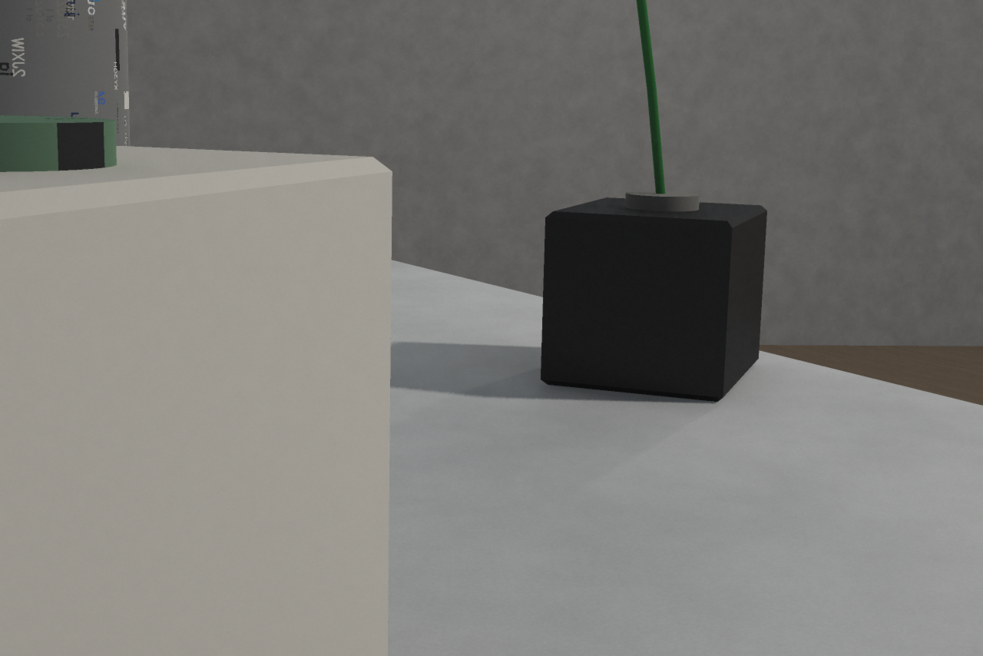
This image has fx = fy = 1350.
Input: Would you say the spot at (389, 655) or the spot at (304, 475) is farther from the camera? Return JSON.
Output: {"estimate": "spot at (389, 655)"}
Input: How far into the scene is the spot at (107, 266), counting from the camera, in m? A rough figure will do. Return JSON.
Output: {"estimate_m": 0.13}
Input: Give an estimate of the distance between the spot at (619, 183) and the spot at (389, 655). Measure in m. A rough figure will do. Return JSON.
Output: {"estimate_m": 3.92}
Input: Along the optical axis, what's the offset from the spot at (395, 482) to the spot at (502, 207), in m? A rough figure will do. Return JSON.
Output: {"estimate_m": 3.74}
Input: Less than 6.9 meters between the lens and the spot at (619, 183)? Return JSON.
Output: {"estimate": true}
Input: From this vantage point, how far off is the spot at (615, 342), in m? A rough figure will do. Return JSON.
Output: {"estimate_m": 0.44}
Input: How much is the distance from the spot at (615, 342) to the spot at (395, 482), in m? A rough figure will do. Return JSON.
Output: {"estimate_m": 0.13}
